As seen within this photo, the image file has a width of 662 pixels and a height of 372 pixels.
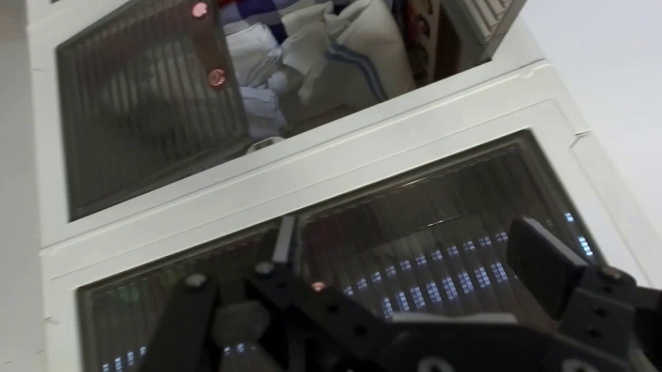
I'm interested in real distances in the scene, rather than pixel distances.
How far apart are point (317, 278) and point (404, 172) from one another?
100mm

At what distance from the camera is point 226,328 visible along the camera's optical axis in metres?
0.109

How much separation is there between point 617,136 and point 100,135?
62.6cm

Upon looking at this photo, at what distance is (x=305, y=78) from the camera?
0.493 m

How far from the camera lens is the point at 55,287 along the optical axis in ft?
1.009

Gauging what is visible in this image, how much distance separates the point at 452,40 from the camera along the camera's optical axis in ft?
1.155

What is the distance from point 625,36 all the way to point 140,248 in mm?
708

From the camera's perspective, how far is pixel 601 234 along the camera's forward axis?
24.5cm

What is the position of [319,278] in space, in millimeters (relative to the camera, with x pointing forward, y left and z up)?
(274, 8, -66)

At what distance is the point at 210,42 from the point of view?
1.073ft

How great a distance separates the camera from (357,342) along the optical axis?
81 millimetres

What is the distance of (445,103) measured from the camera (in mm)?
289

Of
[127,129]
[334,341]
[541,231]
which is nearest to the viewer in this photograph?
[334,341]

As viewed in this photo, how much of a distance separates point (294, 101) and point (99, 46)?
9.13 inches

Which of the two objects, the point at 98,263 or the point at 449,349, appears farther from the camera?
the point at 98,263

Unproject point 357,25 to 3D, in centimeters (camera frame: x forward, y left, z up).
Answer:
(44.1, -3.0, 18.8)

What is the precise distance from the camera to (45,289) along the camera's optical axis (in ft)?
1.016

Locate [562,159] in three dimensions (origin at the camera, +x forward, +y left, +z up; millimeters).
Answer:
(263, -160, 19)

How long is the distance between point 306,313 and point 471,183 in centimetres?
21.4

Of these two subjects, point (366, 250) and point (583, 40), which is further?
point (583, 40)

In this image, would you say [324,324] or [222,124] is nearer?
[324,324]

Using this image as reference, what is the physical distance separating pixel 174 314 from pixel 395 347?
55mm

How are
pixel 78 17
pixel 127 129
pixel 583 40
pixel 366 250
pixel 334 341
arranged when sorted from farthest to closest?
1. pixel 583 40
2. pixel 78 17
3. pixel 127 129
4. pixel 366 250
5. pixel 334 341
